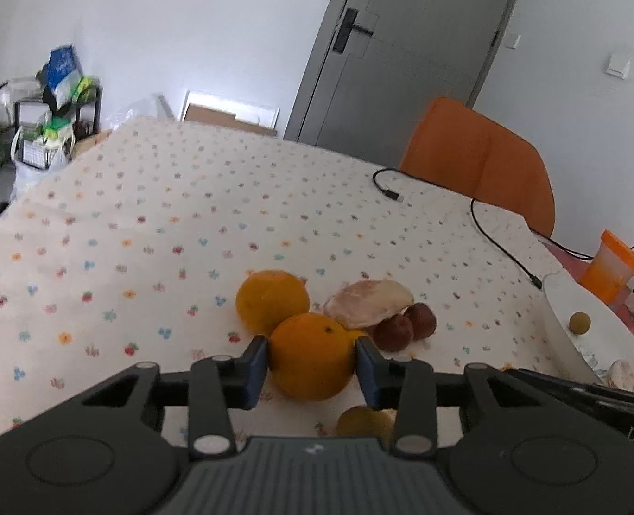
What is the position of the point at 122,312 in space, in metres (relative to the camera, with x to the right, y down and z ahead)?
(-0.106, 0.030, 0.165)

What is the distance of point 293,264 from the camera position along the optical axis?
25.0 centimetres

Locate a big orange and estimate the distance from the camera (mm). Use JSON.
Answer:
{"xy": [309, 354], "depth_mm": 135}

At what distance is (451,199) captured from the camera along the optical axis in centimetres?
52.5

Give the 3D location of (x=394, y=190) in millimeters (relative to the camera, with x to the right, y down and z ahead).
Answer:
(106, -91, 458)

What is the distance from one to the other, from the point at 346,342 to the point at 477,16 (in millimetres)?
1889

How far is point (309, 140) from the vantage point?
64.69 inches

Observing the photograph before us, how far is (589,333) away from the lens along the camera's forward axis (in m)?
0.31

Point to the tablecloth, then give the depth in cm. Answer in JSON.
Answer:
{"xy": [141, 239], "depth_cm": 21.7}

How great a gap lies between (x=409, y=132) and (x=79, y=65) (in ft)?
5.79

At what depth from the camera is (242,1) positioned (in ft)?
4.01

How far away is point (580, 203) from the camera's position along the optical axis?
90.4 centimetres

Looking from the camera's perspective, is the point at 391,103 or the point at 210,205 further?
the point at 391,103

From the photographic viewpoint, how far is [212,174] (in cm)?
32.7

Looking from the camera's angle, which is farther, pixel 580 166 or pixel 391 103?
pixel 391 103

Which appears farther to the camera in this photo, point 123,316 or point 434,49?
point 434,49

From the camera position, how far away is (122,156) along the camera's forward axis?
0.30 meters

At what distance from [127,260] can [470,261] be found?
0.33m

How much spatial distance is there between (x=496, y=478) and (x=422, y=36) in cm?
178.9

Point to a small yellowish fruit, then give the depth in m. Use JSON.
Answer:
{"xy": [361, 420], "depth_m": 0.136}
